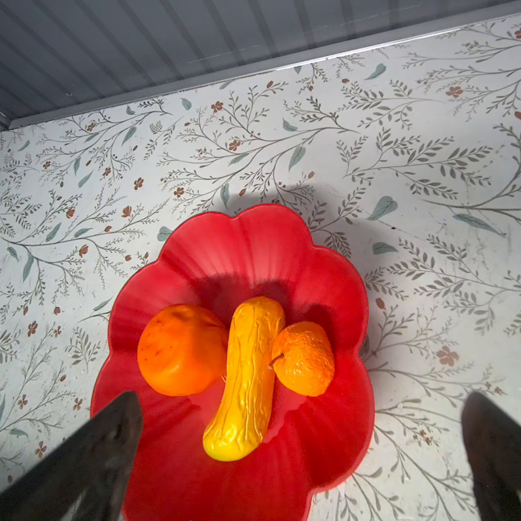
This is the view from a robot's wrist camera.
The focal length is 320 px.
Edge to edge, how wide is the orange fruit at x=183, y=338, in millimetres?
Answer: 71 millimetres
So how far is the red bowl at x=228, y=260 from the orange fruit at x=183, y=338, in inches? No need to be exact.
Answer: 3 inches
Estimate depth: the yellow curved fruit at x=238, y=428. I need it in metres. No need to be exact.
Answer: 0.24 metres
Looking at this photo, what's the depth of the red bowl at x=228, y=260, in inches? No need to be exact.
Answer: 13 inches
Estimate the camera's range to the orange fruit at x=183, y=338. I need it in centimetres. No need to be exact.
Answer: 26 centimetres
